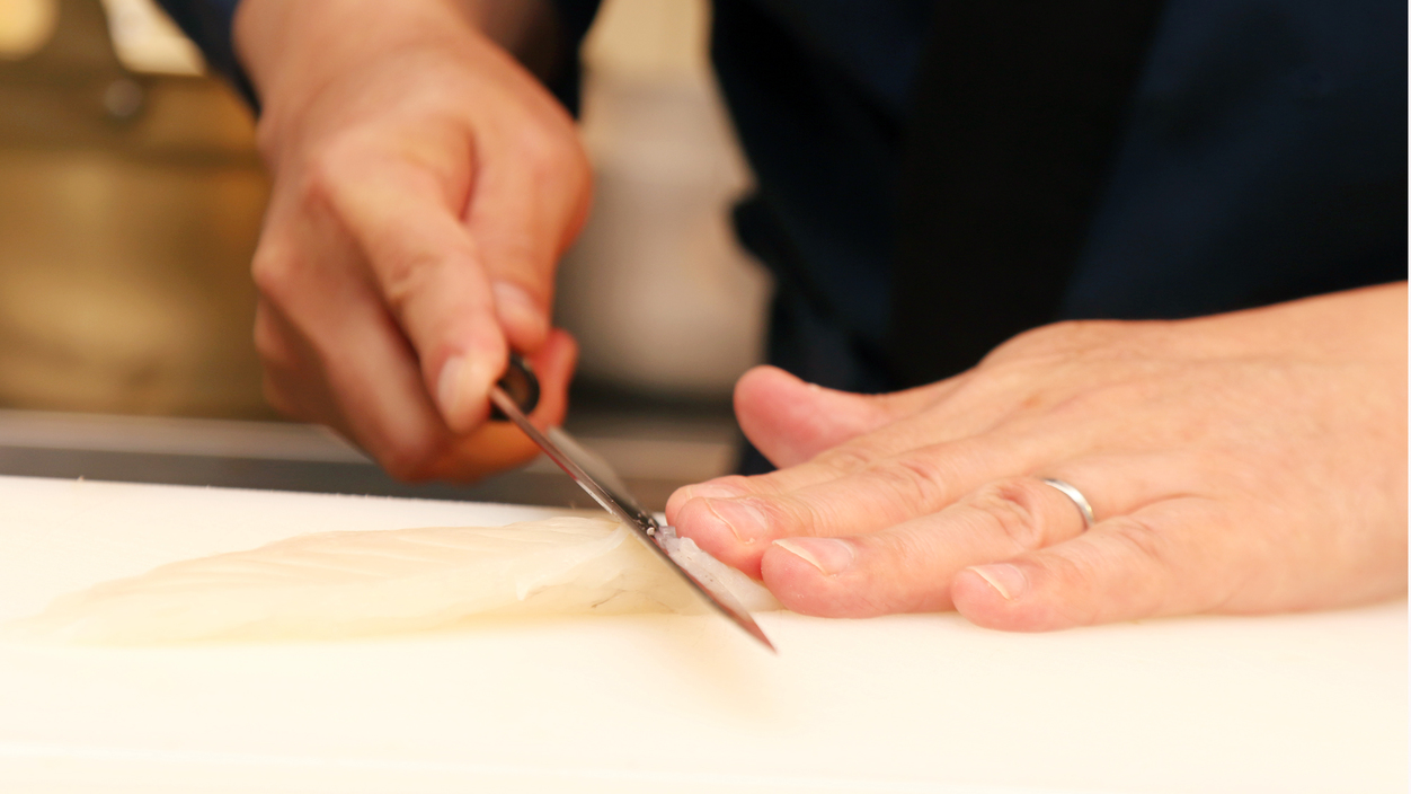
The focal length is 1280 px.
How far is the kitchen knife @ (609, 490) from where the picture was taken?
11.9 inches
